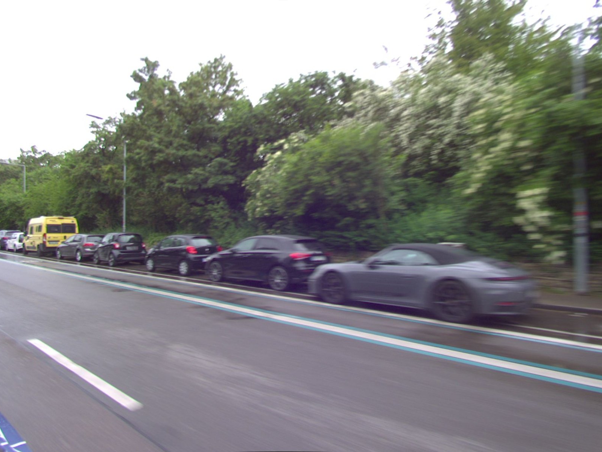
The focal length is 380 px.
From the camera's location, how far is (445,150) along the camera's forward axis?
588 inches

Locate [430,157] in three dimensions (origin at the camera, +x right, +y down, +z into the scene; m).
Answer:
(4.94, -2.56, 14.62)

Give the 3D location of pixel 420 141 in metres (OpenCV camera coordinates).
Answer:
(4.66, -3.22, 14.89)

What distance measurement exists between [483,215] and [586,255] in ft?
8.42

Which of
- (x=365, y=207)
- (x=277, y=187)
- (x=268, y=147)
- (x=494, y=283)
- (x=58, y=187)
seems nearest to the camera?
(x=494, y=283)

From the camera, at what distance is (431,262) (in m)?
6.93

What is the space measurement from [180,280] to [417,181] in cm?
931

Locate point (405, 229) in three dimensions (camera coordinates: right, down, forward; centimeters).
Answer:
(349, 10, 1273)

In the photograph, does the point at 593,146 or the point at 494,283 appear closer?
the point at 494,283

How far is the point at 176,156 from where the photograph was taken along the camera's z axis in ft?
60.4

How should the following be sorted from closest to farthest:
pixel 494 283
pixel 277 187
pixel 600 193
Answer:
pixel 494 283 → pixel 600 193 → pixel 277 187

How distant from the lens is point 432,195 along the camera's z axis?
1360 cm

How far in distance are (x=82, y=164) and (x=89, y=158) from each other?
238 centimetres

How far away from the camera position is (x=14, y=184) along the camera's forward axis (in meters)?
42.3

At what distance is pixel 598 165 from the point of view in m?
8.52

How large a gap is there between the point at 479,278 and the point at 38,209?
119 ft

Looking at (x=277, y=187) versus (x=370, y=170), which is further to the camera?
(x=277, y=187)

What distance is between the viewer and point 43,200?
32.1m

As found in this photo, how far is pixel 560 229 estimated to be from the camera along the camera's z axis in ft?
31.1

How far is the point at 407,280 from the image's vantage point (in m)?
7.02

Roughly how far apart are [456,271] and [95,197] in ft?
93.6

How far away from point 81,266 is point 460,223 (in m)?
15.0

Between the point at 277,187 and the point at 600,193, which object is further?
the point at 277,187
